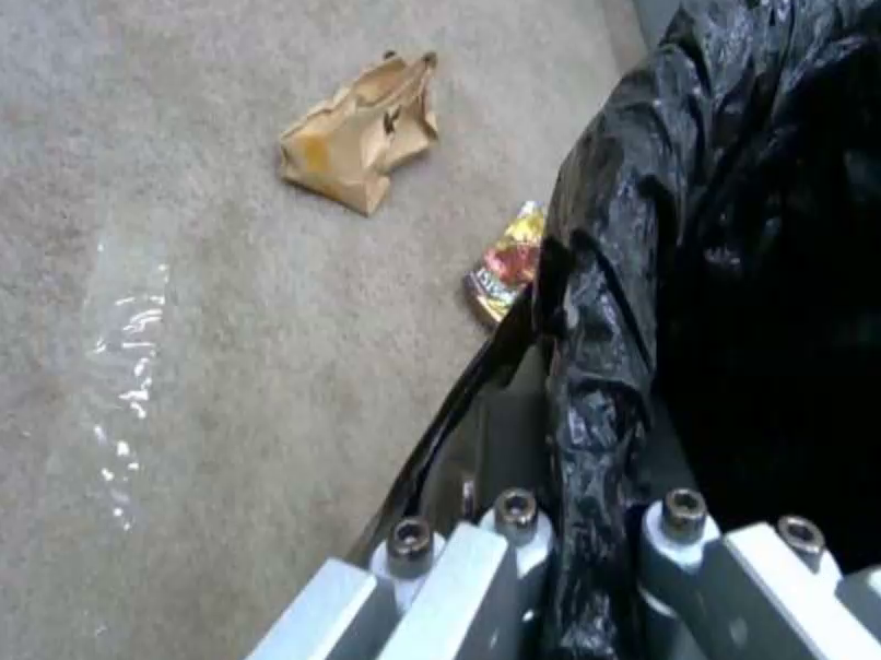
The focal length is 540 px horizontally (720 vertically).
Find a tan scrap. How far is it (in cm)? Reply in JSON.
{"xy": [360, 132], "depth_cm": 50.1}
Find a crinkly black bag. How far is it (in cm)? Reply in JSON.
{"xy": [824, 264], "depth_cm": 18.3}
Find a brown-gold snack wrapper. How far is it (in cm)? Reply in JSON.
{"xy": [505, 264], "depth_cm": 57.9}
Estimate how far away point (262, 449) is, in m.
0.378
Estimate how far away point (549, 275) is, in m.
0.122
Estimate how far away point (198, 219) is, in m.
0.415
